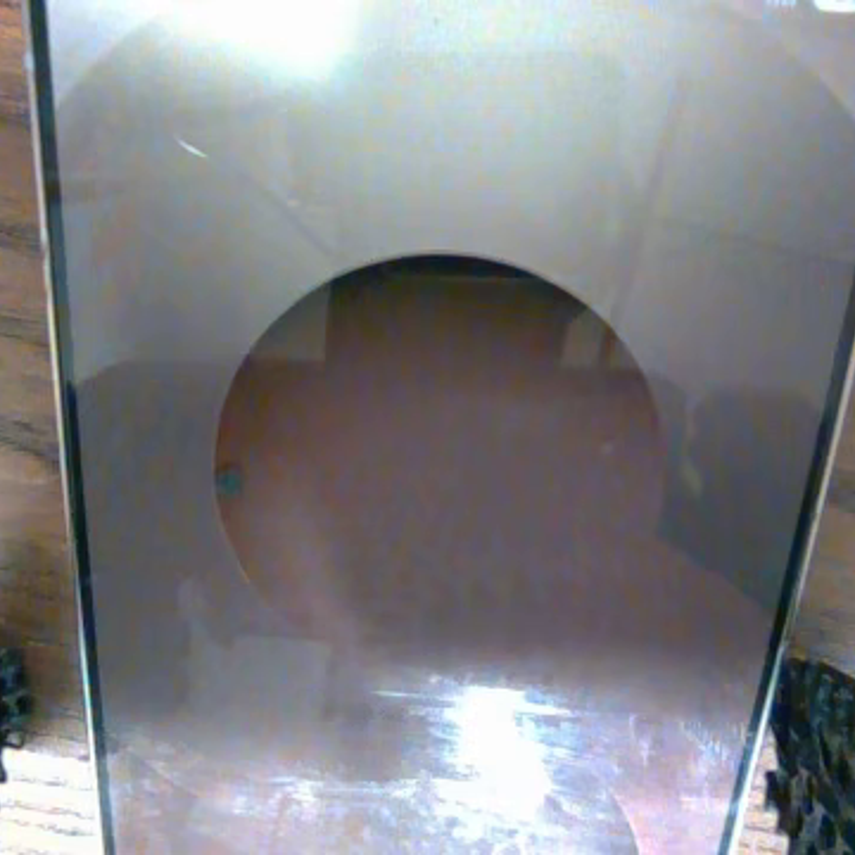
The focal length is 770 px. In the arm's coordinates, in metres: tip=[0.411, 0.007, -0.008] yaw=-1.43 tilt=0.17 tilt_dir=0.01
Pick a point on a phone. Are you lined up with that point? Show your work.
Phone: pixel (461, 236)
Spot straight below the gripper: (399, 701)
Gap right in the image ≈ 0.006 m
Gap up in the image ≈ 0.057 m
Image right, in the arm's axes = (cos(yaw), sin(yaw)) = (cos(-1.43), sin(-1.43)) = (0.140, -0.990)
Image up, in the arm's axes = (-sin(yaw), cos(yaw)) = (0.990, 0.140)
Move = gap right * image right + gap up * image up = 0.006 * (0.140, -0.990) + 0.057 * (0.990, 0.140) = (0.057, 0.002) m
Target = tip + move = (0.411, 0.007) + (0.057, 0.002) = (0.468, 0.009) m
Distance to move = sqrt(0.057^2 + 0.002^2) = 0.057 m
Lined up (within 0.02 m)? 0.057 >= 0.02, so no
